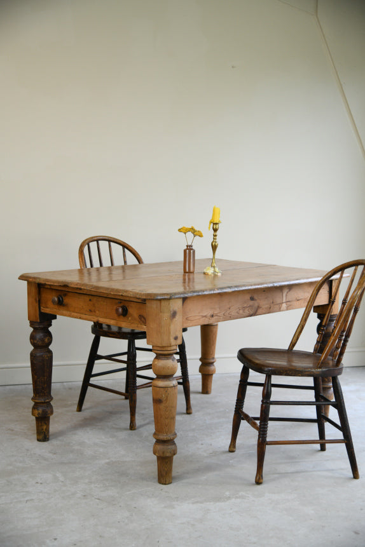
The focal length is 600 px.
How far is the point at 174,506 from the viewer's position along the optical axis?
215cm

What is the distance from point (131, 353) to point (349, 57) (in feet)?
9.02

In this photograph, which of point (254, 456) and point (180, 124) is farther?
point (180, 124)

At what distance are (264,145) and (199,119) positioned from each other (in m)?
0.50

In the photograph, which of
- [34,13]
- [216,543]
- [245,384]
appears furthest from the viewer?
[34,13]

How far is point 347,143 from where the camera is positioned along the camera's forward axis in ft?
14.2

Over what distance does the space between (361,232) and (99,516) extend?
305cm

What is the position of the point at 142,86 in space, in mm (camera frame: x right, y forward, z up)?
(-260, 3916, 1228)

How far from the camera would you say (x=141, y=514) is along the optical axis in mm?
2092

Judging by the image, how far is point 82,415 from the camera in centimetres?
321

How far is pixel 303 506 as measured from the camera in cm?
217

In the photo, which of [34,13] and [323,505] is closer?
[323,505]

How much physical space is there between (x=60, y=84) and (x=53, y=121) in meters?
0.23

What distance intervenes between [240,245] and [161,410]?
208 centimetres

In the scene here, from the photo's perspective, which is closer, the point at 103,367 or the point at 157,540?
the point at 157,540

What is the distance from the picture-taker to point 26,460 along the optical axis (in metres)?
2.59

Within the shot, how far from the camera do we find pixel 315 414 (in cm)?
320

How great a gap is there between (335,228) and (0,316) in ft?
7.91

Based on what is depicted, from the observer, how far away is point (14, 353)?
12.5 ft

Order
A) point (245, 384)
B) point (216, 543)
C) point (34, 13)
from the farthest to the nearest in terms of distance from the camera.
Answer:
1. point (34, 13)
2. point (245, 384)
3. point (216, 543)

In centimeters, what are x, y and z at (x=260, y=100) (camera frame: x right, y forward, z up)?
(54, 416, 121)

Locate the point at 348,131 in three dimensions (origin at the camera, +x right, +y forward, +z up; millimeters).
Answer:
(1201, 4336, 1028)

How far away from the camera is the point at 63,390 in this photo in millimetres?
3701
